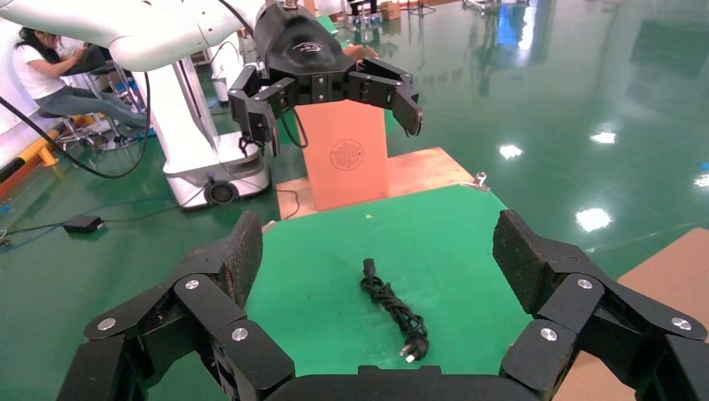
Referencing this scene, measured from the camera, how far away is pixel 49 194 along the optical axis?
1.961m

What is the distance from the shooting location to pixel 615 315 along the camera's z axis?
0.314ft

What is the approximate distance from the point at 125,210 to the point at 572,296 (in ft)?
6.634

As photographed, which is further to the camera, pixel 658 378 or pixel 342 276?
pixel 342 276

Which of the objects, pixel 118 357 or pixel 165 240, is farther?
pixel 165 240

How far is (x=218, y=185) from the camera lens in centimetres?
162.5

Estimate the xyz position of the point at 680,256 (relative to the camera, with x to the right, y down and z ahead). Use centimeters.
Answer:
(35.8, 5.7, 39.9)

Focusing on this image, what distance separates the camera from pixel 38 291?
1.380 m

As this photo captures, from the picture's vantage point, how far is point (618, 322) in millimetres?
92

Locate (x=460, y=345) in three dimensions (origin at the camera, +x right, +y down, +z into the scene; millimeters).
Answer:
(146, 200, 515)

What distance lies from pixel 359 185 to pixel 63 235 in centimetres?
137.5

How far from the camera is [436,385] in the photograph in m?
0.066

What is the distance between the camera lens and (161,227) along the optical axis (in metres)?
1.610

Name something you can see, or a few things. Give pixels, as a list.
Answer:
- data cable (393, 308)

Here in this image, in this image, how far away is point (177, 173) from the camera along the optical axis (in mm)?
1556

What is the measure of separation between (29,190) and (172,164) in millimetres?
1160

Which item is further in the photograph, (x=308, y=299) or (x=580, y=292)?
(x=308, y=299)
